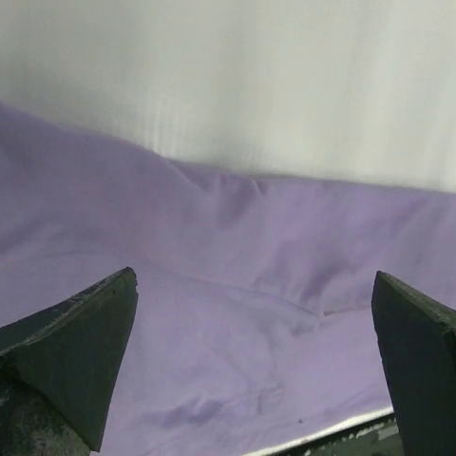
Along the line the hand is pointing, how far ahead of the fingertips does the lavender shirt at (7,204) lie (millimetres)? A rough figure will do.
about 49 millimeters
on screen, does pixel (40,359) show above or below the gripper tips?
below
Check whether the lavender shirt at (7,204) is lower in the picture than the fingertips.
no
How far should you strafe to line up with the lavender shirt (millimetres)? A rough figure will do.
left 116 millimeters
